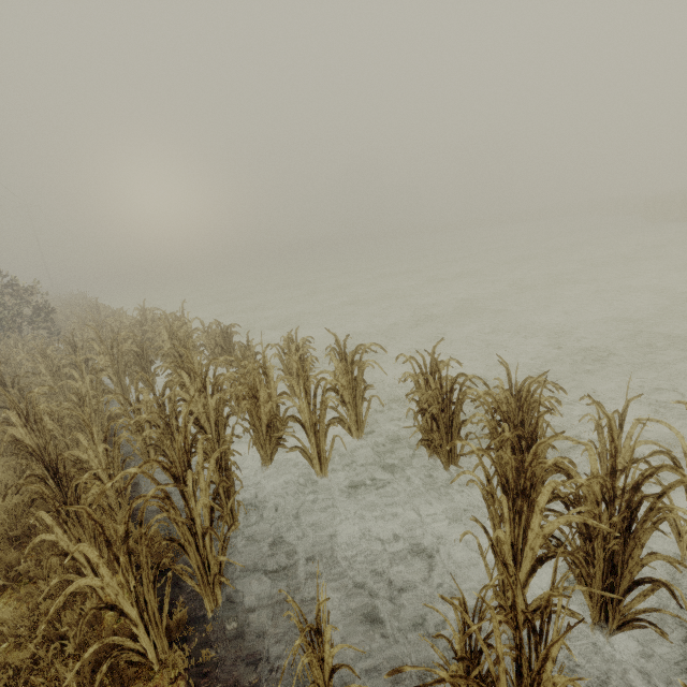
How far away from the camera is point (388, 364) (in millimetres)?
8758

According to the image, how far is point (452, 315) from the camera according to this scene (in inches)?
478

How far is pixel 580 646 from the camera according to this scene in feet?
8.91

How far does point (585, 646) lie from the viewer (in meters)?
2.71

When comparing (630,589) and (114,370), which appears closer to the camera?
(630,589)

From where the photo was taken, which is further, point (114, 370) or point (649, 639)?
point (114, 370)

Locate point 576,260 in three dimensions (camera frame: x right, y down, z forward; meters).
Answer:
(12.67, -4.51, 18.64)

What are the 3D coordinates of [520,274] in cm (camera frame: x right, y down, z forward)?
(887, -348, 1725)

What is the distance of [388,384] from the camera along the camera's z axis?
7.66m

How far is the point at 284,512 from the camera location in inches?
175

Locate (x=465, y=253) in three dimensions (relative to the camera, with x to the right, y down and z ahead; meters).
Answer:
(10.02, -7.37, 28.25)

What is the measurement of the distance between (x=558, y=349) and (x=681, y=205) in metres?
26.9

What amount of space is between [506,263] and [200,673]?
22.6 meters

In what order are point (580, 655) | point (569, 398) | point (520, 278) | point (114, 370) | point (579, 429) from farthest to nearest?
point (520, 278) → point (114, 370) → point (569, 398) → point (579, 429) → point (580, 655)

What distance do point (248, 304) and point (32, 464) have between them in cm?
1718

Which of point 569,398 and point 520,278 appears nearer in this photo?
point 569,398

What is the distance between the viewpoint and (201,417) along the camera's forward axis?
15.3 ft

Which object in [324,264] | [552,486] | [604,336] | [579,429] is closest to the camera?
[552,486]

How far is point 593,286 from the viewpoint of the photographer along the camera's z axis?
13125 mm

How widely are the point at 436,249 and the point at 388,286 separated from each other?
62.5 ft

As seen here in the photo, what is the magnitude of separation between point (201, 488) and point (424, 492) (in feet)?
9.19
